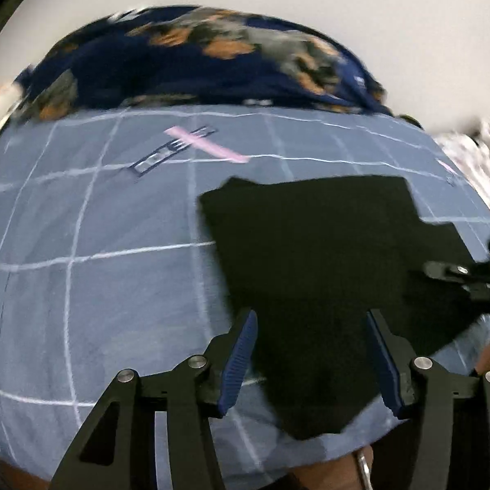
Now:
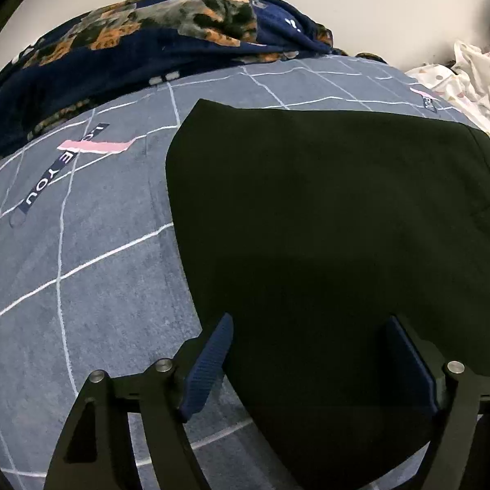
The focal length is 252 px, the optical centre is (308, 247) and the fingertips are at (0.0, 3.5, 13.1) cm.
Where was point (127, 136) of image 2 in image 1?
[240, 149]
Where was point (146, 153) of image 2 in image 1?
[262, 172]
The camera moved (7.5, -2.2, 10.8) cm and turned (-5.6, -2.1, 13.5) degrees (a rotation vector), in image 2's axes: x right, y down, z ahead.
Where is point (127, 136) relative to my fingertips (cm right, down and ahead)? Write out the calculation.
In image 1: (240, 149)
Lens distortion: too large to triangulate
Depth by eye ≈ 18.9 cm
Right of the camera ≈ -18.5 cm
Down from the camera ≈ -11.4 cm
Offset = (right, down, depth) - fingertips = (-18.5, -11.4, 18.9) - (0.0, 3.5, 13.1) = (-18.5, -14.9, 5.8) cm
Between the fingers? no
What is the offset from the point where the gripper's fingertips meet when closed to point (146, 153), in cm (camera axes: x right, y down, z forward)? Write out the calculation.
In image 1: (262, 172)
Lens distortion: too large to triangulate
Depth by eye ≈ 18.0 cm
Right of the camera ≈ -14.5 cm
Down from the camera ≈ -8.5 cm
Offset = (right, down, depth) - fingertips = (-14.5, -8.5, 18.0) - (0.0, 3.5, 13.1) = (-14.5, -12.0, 4.9) cm
Between the fingers? no
